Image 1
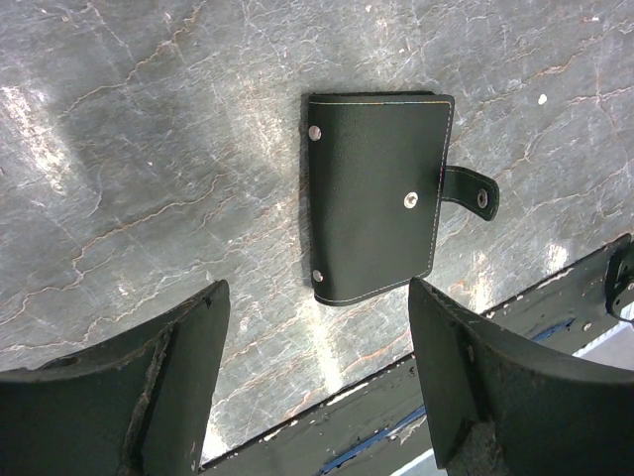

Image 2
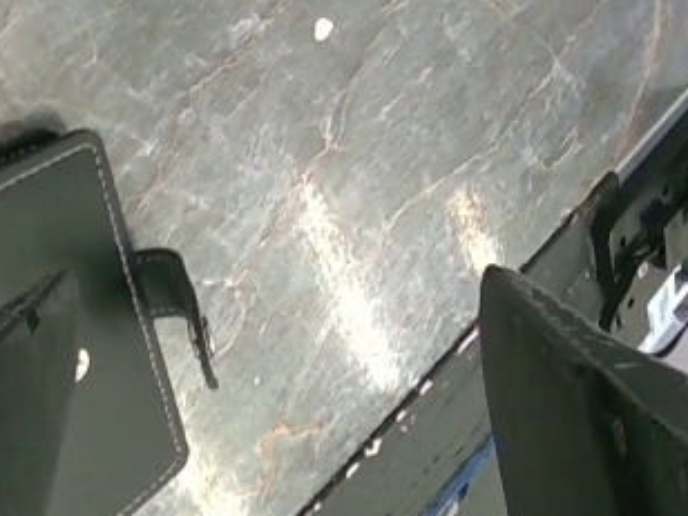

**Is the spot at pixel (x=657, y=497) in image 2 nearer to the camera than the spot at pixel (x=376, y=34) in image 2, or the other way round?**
That would be the spot at pixel (x=657, y=497) in image 2.

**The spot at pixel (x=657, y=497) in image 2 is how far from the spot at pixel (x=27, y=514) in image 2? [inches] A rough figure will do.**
Approximately 3 in.

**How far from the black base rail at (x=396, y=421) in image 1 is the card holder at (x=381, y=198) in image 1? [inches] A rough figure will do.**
That's roughly 8 in.

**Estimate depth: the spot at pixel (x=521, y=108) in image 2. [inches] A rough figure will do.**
I'd estimate 13 in.

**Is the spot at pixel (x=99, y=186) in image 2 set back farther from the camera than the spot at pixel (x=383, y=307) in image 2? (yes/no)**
no

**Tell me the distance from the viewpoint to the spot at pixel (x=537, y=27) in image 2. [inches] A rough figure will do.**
It's about 13 in away.

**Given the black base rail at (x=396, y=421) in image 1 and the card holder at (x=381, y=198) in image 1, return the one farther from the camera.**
The black base rail is the more distant one.

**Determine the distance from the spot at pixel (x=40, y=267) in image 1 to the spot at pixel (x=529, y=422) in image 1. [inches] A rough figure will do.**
Roughly 7 in.

